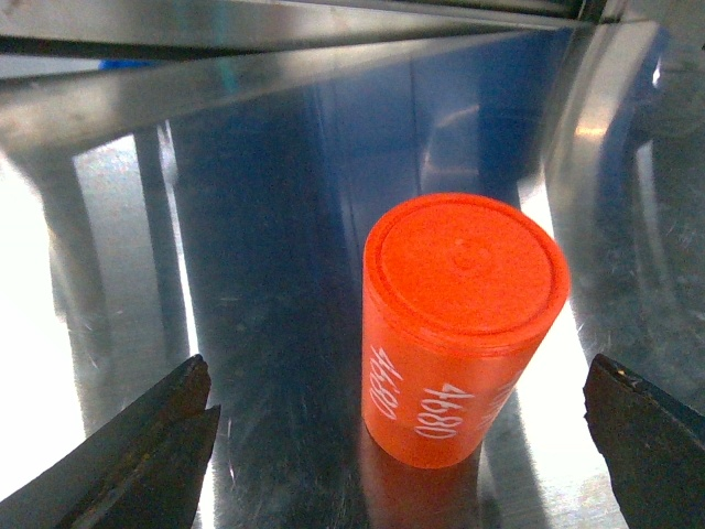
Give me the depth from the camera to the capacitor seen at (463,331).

It's 9.2 cm away.

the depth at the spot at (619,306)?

The depth is 20.6 cm.

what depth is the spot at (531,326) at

Depth: 9.3 cm.

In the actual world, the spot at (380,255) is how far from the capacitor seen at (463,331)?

roughly 2.7 cm

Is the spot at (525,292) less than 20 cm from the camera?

Yes

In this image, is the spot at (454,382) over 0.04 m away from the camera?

Yes

